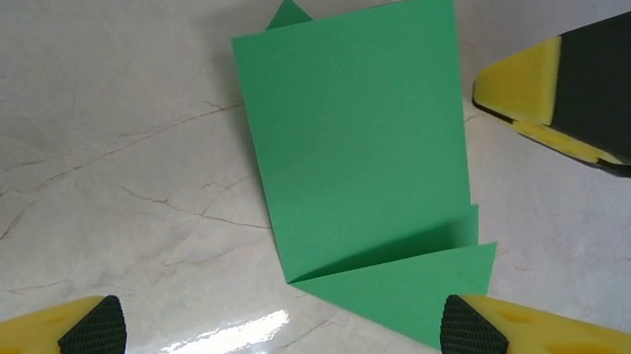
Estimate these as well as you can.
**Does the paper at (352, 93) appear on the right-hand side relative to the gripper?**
Yep

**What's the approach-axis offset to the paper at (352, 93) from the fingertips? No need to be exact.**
Around 90mm

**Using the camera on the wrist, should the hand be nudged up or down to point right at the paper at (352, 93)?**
Up

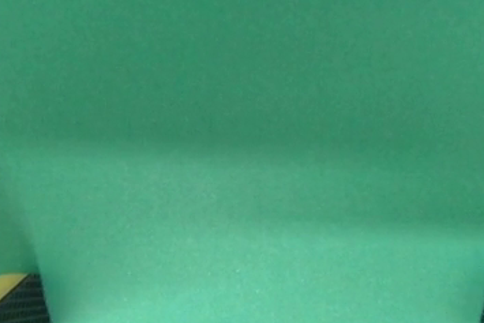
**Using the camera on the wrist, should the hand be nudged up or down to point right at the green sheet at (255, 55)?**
Up

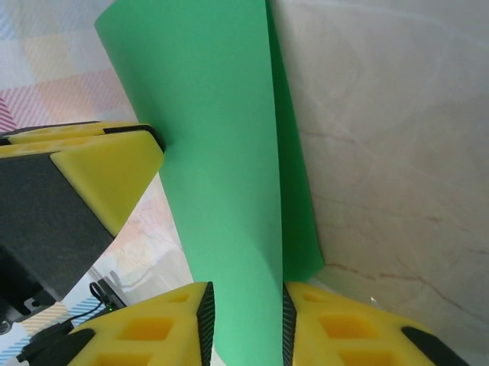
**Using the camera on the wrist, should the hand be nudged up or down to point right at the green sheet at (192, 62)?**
Up

